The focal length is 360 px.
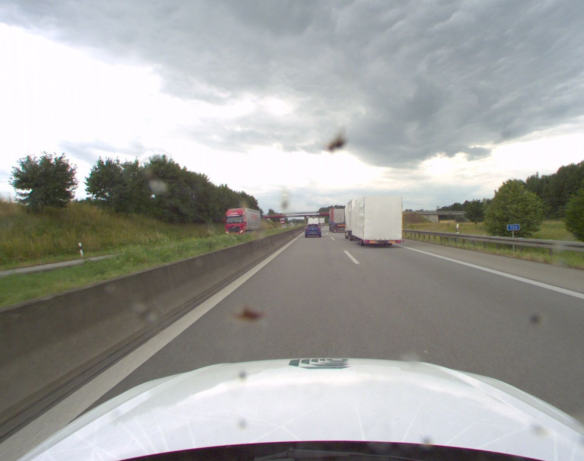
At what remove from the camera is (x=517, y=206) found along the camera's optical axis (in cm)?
3396

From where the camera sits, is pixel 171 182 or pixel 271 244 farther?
pixel 171 182

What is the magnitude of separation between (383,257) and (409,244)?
828 cm

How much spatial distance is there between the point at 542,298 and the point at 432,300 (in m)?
2.10

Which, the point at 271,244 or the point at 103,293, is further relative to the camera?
the point at 271,244

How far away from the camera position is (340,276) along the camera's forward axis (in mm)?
10084

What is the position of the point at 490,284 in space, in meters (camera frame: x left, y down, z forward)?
(-4.60, 1.23, 8.11)

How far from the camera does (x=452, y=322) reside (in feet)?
17.0

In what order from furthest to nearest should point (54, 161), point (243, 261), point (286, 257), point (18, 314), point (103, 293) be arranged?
point (54, 161) → point (286, 257) → point (243, 261) → point (103, 293) → point (18, 314)

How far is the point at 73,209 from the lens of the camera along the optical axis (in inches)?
1512

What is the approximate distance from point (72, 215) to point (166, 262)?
3590 cm

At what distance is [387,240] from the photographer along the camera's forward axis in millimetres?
19610

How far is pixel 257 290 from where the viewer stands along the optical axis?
828cm

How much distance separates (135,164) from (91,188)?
766cm

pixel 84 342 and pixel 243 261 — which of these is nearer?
pixel 84 342

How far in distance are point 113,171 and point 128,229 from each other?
7.56m

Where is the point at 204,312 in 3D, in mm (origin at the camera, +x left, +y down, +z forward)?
(1479, 1385, 6363)

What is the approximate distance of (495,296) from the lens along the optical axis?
22.0ft

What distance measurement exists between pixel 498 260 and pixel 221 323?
1106 centimetres

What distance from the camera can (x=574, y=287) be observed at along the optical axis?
747cm

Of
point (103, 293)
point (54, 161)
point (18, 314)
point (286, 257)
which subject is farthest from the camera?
point (54, 161)

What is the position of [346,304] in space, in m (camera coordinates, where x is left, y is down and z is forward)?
(-1.02, 1.33, 6.58)

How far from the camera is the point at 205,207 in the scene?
69496mm
